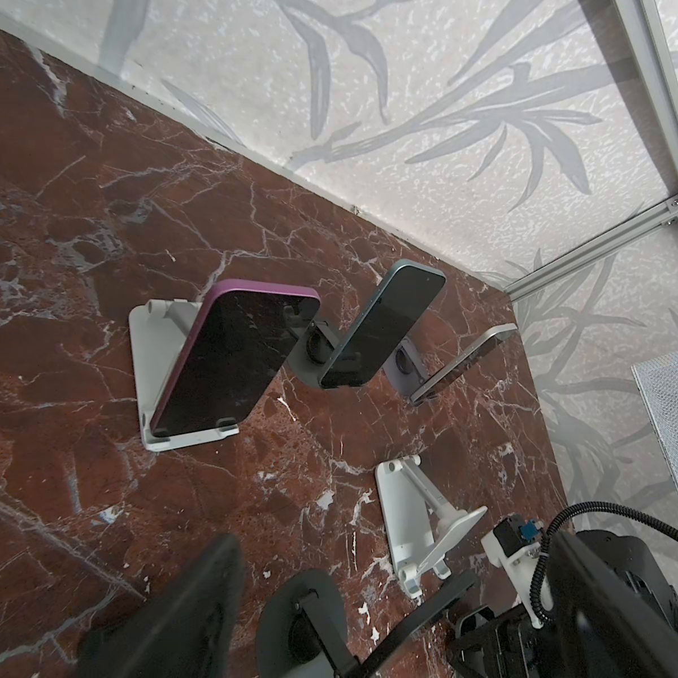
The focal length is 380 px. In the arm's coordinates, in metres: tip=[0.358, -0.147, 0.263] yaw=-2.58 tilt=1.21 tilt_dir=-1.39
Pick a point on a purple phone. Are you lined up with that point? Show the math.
Purple phone: at (241, 340)
Going straight down, the gripper lands at: (117, 591)
Gap right in the picture ≈ -0.003 m
Gap up in the picture ≈ 0.120 m
Picture right, in the arm's axes = (cos(yaw), sin(yaw)) = (cos(-2.58), sin(-2.58)) = (-0.846, -0.533)
Picture up, in the arm's axes = (-sin(yaw), cos(yaw)) = (0.533, -0.846)
Move = gap right · picture right + gap up · picture up = -0.003 · (-0.846, -0.533) + 0.120 · (0.533, -0.846) = (0.066, -0.100) m
Goal = tip + move = (0.358, -0.147) + (0.066, -0.100) = (0.424, -0.247) m
Distance to move = √(0.066² + (-0.100)²) = 0.120 m
Lined up (within 0.02 m)? 0.120 ≥ 0.02, so no
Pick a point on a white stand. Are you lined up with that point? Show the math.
White stand: at (411, 495)
Going straight down, the gripper lands at: (117, 591)
Gap right in the picture ≈ 0.263 m
Gap up in the picture ≈ 0.092 m
Picture right, in the arm's axes = (cos(yaw), sin(yaw)) = (cos(-2.58), sin(-2.58)) = (-0.846, -0.533)
Picture up, in the arm's axes = (-sin(yaw), cos(yaw)) = (0.533, -0.846)
Move = gap right · picture right + gap up · picture up = 0.263 · (-0.846, -0.533) + 0.092 · (0.533, -0.846) = (-0.173, -0.218) m
Goal = tip + move = (0.358, -0.147) + (-0.173, -0.218) = (0.185, -0.365) m
Distance to move = √((-0.173)² + (-0.218)²) = 0.278 m
Lined up (within 0.02 m)? 0.278 ≥ 0.02, so no
